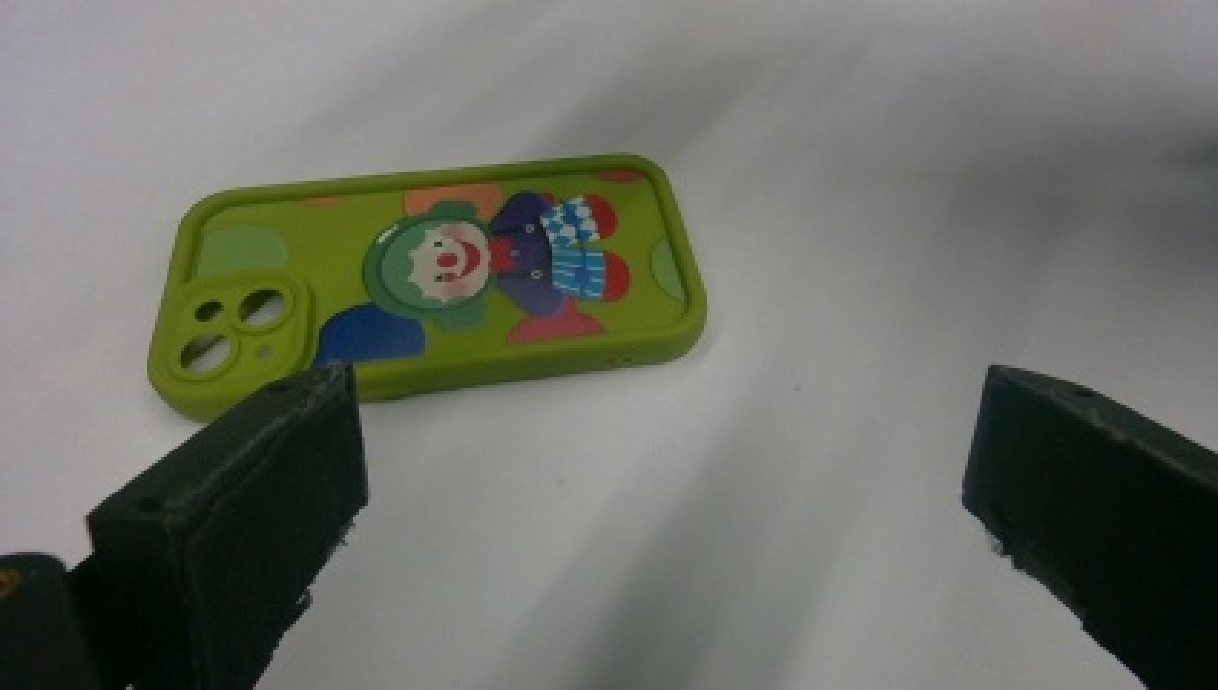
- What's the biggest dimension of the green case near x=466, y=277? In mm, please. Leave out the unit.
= 149
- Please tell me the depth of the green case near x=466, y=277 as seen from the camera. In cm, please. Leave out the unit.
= 17.9
